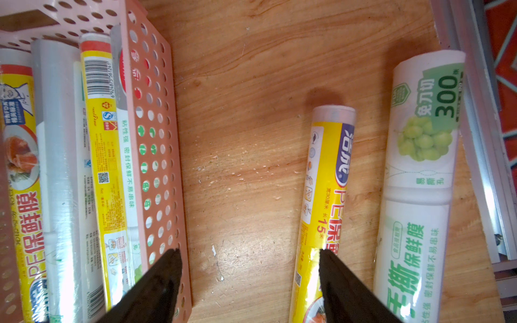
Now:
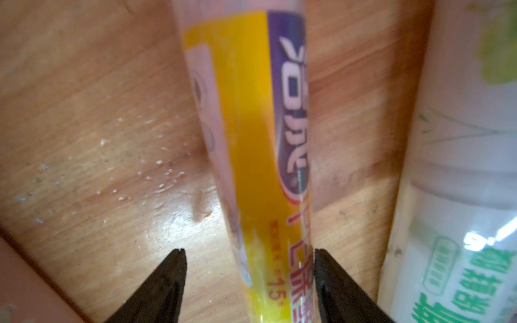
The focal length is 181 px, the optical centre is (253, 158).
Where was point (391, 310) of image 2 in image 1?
[378, 284]
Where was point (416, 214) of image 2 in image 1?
[386, 213]
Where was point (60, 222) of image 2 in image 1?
[208, 184]
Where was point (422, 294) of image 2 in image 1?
[391, 261]
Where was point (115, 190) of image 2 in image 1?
[239, 174]
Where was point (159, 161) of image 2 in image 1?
[264, 166]
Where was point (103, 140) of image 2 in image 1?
[245, 151]
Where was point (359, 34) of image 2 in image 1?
[360, 131]
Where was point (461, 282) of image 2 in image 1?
[406, 246]
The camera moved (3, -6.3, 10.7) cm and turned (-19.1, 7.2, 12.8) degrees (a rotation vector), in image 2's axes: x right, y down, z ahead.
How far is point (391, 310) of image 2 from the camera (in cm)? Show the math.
Match in image 1: (378, 284)
Lens distortion: small, but non-square pixels can throw off triangulation
Depth by eye: about 10.9 cm
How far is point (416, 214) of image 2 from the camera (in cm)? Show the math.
Match in image 1: (386, 213)
Lens distortion: small
With the camera's turn undone = (386, 213) rotated by (19.1, -7.2, -12.8) degrees = (353, 124)
Shift in y = 124 - 214 = -90 px
Pixels from centre = 124 - 158 = -34 px
Depth = (focal length * move down - pixels from centre * move ahead) / shift = (181 * (-6.3) - (-34) * 10.7) / (-90) = (-1140.3 - (-363.8)) / (-90) = -776.5 / (-90) = 8.6 cm
